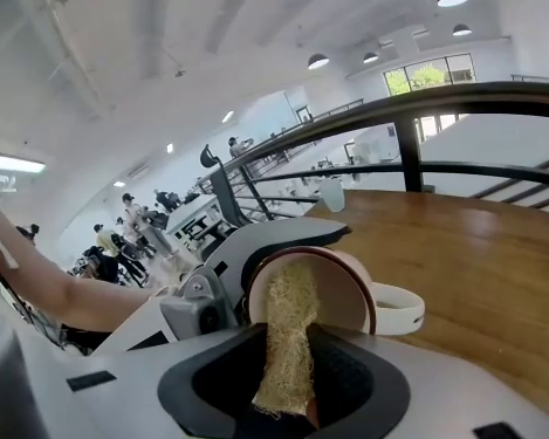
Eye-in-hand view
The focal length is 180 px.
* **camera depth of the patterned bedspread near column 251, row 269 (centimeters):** not found
